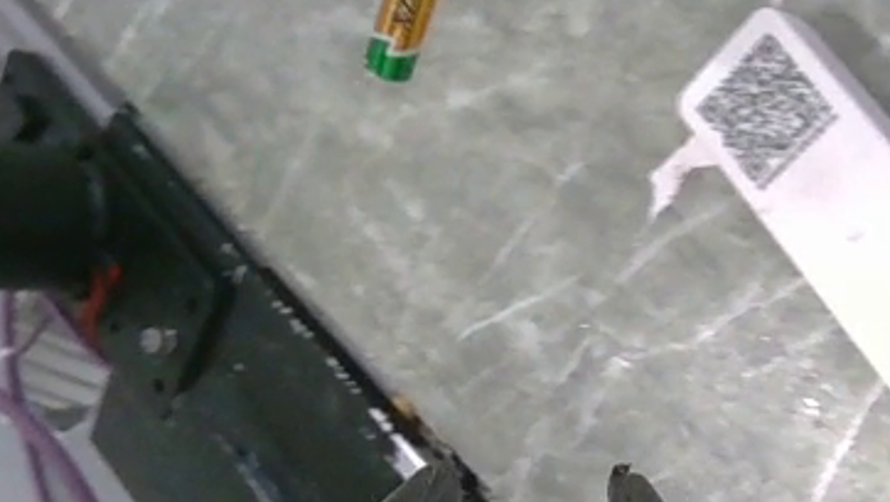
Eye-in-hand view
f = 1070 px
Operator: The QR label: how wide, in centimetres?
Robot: Somewhere near 2.4 centimeters.
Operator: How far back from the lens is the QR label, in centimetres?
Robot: About 25.4 centimeters from the camera.
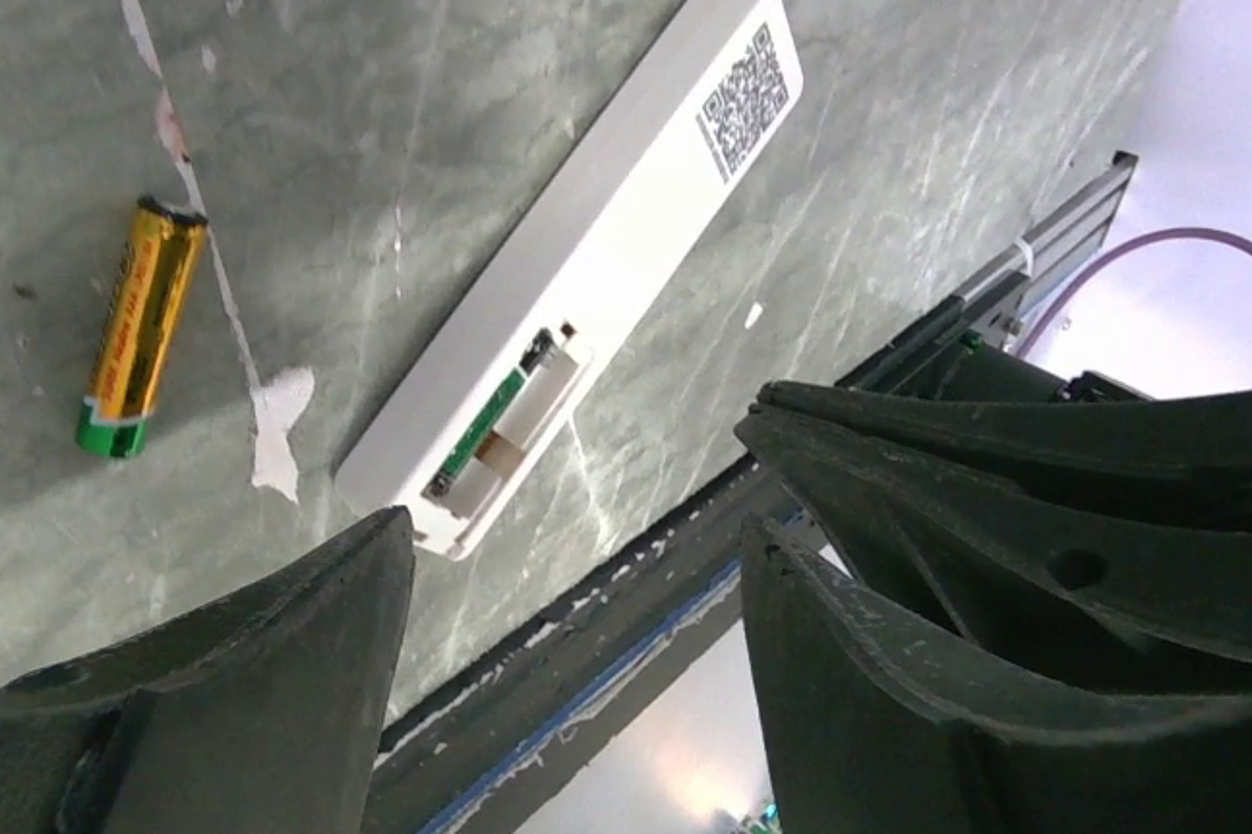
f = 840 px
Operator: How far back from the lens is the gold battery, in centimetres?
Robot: About 12.6 centimeters from the camera.
